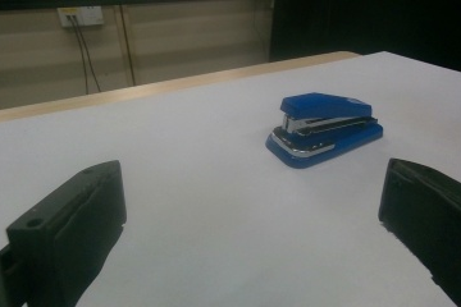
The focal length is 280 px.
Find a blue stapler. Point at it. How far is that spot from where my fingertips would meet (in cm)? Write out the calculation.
Where the fingertips would meet: at (248, 172), depth ≈ 11.4 cm
Blue stapler: at (331, 124), depth ≈ 28.6 cm
Ahead = object depth − fingertip depth = 28.6 − 11.4 = 17.2 cm
Right of the fingertips ≈ 10.0 cm
Down from the fingertips ≈ -3.7 cm
Distance = √(ahead² + right² + down²) = √(17.2² + 10.0² + (-3.7)²) = 20.2 cm
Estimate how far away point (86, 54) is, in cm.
128.2
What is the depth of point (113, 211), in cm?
8.2
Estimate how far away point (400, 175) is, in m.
0.083
